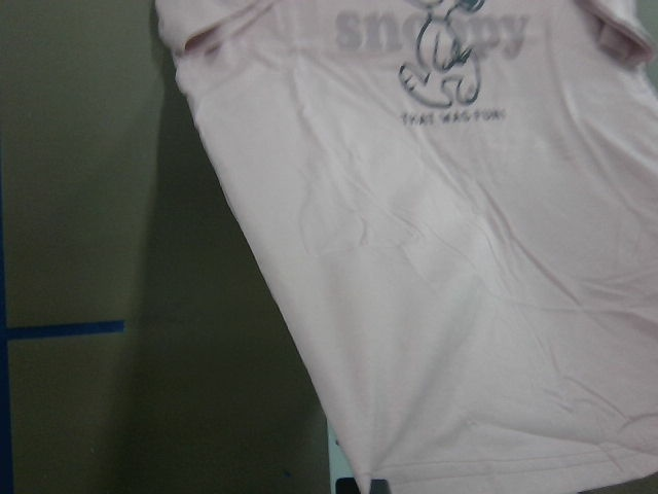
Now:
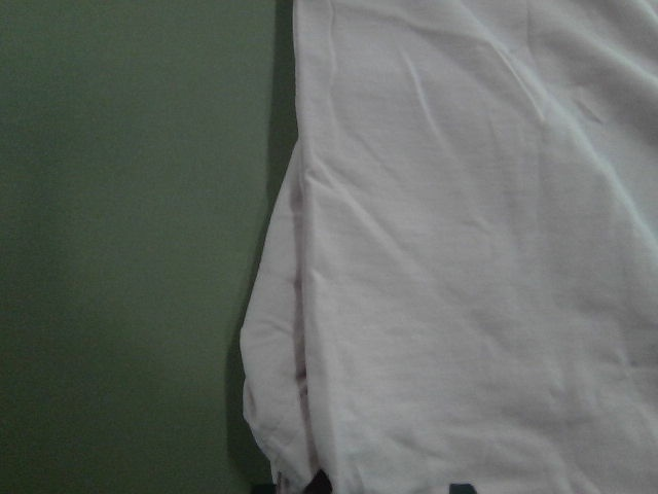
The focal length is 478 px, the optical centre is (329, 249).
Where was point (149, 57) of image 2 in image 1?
out of view
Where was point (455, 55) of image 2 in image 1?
out of view
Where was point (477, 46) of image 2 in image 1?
out of view
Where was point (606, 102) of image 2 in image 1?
out of view
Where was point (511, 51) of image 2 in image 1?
out of view
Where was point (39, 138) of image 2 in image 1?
out of view
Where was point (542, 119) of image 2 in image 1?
out of view
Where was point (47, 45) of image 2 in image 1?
out of view
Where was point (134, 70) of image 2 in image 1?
out of view
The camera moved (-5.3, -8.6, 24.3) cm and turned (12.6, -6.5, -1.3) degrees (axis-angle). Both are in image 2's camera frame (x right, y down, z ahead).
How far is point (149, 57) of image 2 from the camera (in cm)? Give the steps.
Match in image 1: out of view, so can't triangulate
Depth ≈ 19.1 cm
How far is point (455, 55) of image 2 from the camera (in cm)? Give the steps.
Match in image 1: out of view, so can't triangulate
Depth ≈ 20.9 cm
